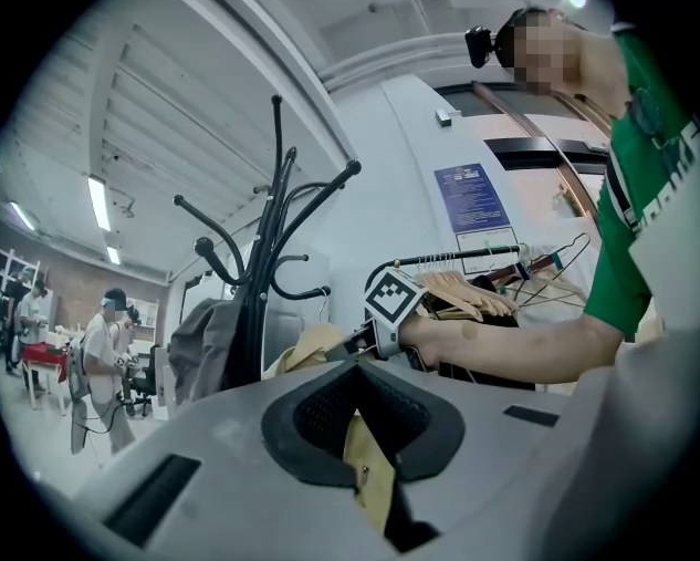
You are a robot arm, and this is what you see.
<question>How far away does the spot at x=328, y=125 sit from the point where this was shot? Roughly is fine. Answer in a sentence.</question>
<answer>The distance from the camera to the spot at x=328, y=125 is 94 cm.</answer>
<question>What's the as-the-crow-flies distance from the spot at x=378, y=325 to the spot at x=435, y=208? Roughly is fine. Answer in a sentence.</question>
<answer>A straight line from the spot at x=378, y=325 to the spot at x=435, y=208 would be 85 cm long.</answer>
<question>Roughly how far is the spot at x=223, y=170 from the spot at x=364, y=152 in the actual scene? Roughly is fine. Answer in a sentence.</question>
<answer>Between the spot at x=223, y=170 and the spot at x=364, y=152, the distance is 132 cm.</answer>
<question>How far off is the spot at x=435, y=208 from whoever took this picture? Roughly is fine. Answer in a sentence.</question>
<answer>The distance between the camera and the spot at x=435, y=208 comes out to 80 cm.</answer>
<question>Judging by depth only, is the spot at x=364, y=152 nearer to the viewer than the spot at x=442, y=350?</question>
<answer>no</answer>
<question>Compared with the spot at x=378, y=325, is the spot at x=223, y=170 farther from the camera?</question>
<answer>yes</answer>
